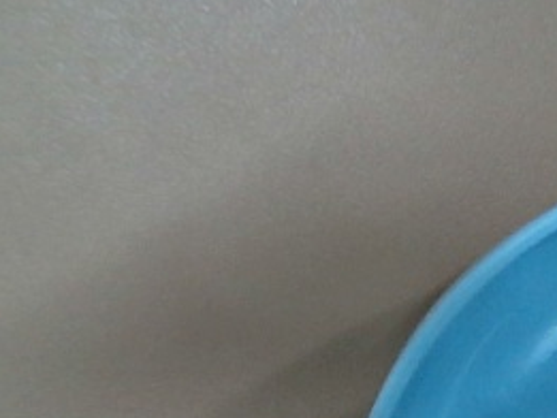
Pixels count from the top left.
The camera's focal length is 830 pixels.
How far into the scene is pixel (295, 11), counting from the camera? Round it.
17 centimetres

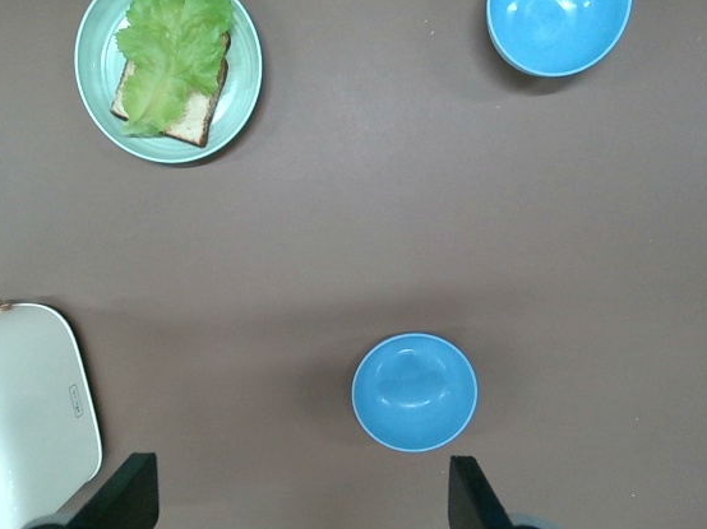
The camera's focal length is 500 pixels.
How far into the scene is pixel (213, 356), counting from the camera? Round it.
58 centimetres

